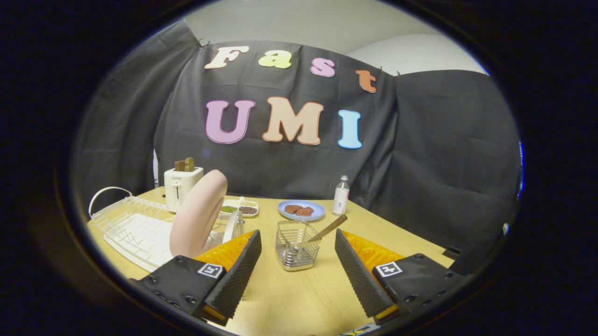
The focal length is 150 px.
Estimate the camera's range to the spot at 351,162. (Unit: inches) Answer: about 42.0 in
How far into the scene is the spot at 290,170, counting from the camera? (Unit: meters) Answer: about 0.971 m
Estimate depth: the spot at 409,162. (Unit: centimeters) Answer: about 99.6 cm
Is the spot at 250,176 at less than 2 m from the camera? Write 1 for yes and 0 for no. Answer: 1
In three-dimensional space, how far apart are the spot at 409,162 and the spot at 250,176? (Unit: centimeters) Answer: about 118.4 cm
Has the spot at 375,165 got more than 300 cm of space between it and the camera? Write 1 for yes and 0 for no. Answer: 0
